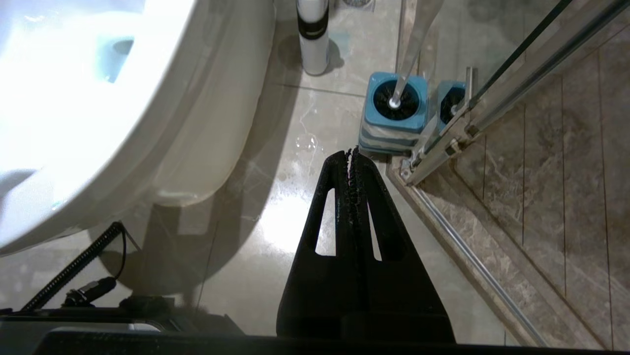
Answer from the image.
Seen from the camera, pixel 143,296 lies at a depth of 614 mm.
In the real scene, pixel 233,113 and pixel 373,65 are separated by 333 mm, point to point.
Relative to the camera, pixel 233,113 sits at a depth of 599 mm.
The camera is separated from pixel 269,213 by 643 mm.
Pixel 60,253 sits 657 mm from the camera.
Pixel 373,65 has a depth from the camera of 711 mm.
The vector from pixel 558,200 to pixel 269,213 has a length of 559 mm.
